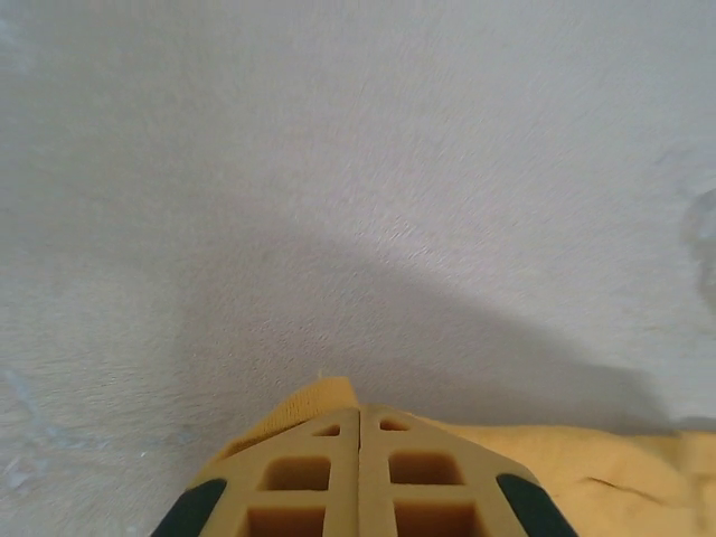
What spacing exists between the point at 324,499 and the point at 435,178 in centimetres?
12.7

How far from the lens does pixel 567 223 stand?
7.07 inches

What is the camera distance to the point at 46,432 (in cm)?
12.8

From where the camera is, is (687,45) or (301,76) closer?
(301,76)

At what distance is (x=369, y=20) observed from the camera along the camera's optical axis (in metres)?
0.157

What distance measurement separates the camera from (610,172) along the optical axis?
0.186 m

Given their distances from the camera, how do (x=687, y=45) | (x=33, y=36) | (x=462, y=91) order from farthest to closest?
1. (x=687, y=45)
2. (x=462, y=91)
3. (x=33, y=36)

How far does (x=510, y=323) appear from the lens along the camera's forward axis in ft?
0.564

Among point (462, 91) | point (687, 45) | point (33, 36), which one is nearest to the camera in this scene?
point (33, 36)

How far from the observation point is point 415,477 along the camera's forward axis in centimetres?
7.3

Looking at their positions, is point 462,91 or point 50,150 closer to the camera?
point 50,150

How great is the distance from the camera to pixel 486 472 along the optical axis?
6.4 cm

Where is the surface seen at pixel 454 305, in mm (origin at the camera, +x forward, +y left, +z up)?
(165, -38, -15)

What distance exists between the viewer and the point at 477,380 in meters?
0.167

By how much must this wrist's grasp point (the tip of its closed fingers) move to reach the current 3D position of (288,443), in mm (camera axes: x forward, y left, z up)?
(-19, 12, 4)

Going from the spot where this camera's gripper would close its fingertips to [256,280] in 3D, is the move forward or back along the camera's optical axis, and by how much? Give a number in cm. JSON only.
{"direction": "forward", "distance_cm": 5.1}

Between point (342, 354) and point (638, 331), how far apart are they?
134 millimetres

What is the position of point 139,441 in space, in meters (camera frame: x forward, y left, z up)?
(0.135, 0.067, -0.055)

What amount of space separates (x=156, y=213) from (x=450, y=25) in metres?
0.128

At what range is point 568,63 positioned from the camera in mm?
180

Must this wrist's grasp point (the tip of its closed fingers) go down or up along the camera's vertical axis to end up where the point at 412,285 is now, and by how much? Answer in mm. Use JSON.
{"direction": "up", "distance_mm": 27}

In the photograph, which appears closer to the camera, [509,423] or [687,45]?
[509,423]

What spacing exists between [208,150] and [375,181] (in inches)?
2.26

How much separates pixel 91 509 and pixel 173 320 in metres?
0.061

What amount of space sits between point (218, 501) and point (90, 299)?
98 millimetres

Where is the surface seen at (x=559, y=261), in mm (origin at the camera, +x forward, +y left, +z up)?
(178, -85, 2)

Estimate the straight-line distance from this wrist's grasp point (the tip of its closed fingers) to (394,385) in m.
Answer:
0.066
